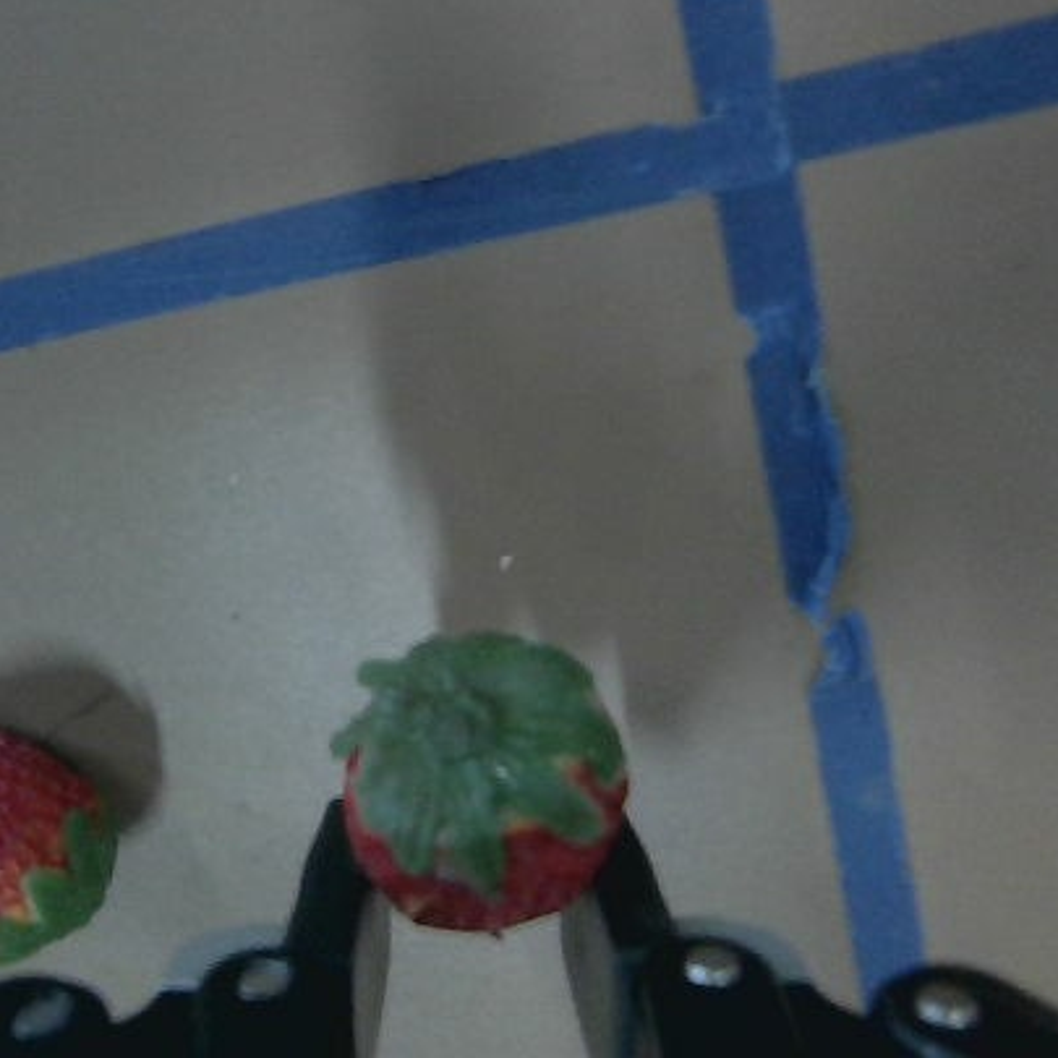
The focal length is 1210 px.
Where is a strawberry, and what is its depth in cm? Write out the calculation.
Location: (481, 787)
Edge pixels: (455, 637), (513, 926)
Span in the image = √((513 - 455)² + (926 - 637)²) = 295 px
Physical span ≈ 3.2 cm
Depth = focal length · physical span / span in the image = 1210 · 3.2 / 295 = 13.1 cm
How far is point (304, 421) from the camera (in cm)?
16.7
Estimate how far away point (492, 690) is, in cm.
13.9
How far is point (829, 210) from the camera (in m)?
0.145
